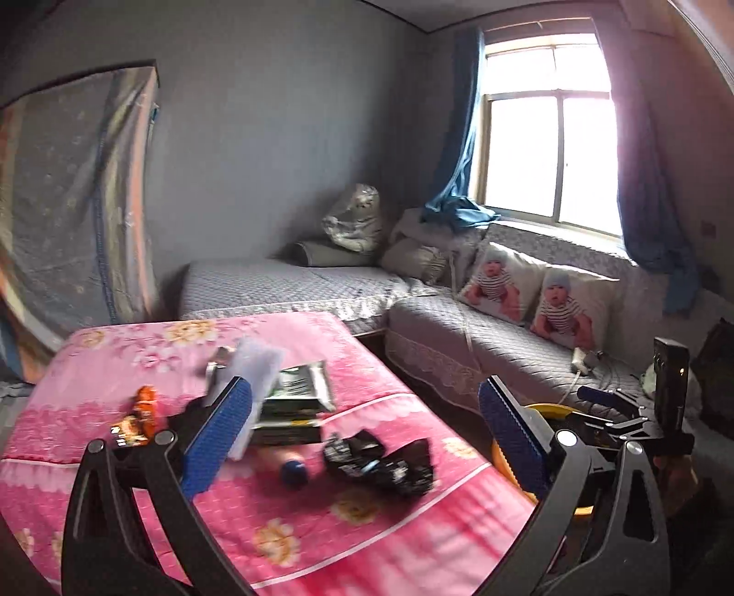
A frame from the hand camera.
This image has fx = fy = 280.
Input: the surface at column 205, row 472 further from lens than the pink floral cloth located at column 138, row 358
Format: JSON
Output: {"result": false}
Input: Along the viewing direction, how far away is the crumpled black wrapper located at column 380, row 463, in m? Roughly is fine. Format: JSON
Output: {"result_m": 0.26}
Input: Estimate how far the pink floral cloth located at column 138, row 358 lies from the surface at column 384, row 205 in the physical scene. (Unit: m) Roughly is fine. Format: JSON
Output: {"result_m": 2.05}
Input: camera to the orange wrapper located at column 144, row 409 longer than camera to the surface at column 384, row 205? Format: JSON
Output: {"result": false}
